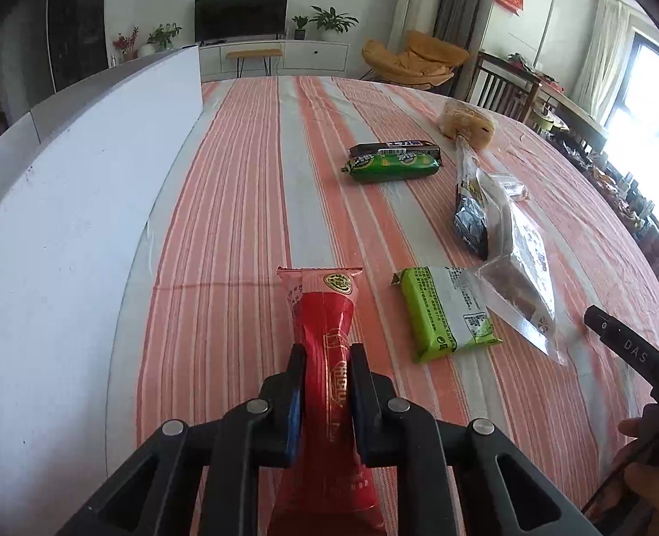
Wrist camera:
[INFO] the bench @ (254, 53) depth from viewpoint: 1.83 meters.
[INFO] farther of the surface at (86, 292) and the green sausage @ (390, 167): The green sausage @ (390, 167).
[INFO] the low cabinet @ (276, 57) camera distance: 1.98 meters.
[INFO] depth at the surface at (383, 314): 0.15 meters.
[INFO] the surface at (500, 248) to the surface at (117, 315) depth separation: 0.04 meters.
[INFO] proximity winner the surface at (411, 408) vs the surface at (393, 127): The surface at (411, 408).
